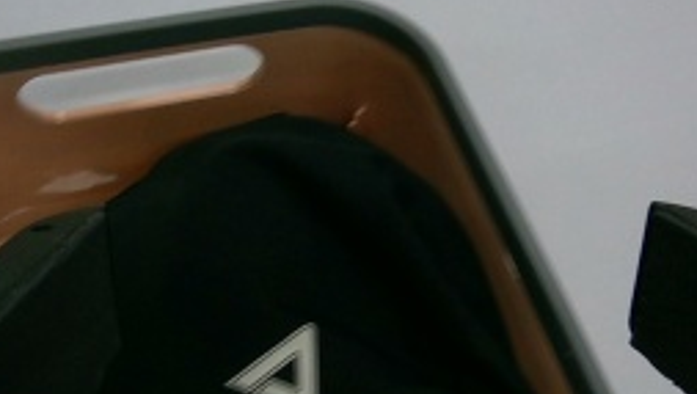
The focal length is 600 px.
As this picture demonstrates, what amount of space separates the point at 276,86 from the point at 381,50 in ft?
0.150

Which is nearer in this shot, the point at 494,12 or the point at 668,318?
the point at 668,318

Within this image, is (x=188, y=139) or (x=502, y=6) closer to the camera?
(x=188, y=139)

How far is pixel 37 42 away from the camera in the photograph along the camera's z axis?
0.188 meters

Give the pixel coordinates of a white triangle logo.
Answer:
[279, 370]

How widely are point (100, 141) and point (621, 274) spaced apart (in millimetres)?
230

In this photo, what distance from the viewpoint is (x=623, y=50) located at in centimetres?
34.0

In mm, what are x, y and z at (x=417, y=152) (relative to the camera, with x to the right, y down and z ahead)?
(26, -17, 226)

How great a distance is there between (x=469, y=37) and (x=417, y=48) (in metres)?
0.139

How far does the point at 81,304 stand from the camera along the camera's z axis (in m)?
0.078

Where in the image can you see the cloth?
(296,257)

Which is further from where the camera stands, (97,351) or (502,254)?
(502,254)

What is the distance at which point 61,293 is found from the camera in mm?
73

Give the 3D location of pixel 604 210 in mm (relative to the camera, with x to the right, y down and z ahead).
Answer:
(121, 6, 287)

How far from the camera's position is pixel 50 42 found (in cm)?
18.9

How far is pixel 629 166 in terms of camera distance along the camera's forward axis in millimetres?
301

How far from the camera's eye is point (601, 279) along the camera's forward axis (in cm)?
26.9

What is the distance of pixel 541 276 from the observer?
174 mm

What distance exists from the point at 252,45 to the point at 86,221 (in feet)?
0.458
